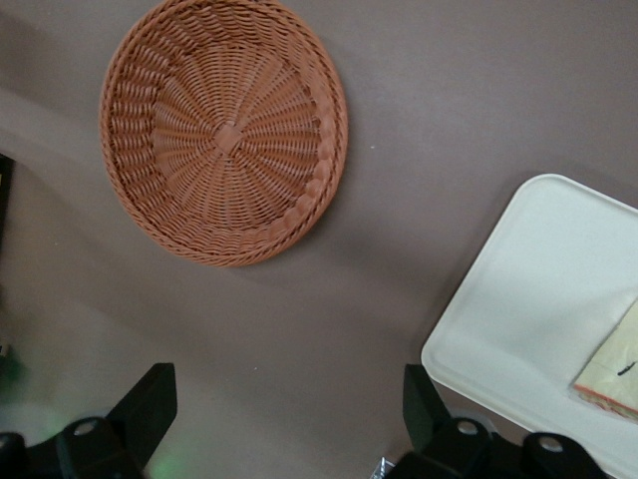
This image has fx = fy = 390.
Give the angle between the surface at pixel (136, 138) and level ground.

60°

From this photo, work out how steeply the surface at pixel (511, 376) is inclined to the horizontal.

1°

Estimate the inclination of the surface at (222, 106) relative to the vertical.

86°

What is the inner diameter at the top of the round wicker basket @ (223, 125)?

27.4 centimetres

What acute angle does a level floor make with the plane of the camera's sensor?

17°

